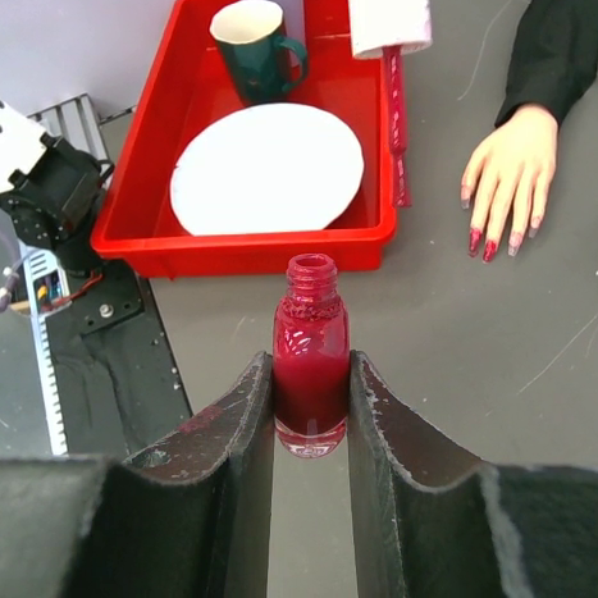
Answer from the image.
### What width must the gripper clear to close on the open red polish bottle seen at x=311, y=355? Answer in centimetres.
1.9 centimetres

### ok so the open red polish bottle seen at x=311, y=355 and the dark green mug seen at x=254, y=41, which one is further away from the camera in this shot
the dark green mug

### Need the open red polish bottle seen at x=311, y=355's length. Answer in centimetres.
5.5 centimetres

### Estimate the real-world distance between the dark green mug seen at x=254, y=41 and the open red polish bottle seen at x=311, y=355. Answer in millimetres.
534 millimetres

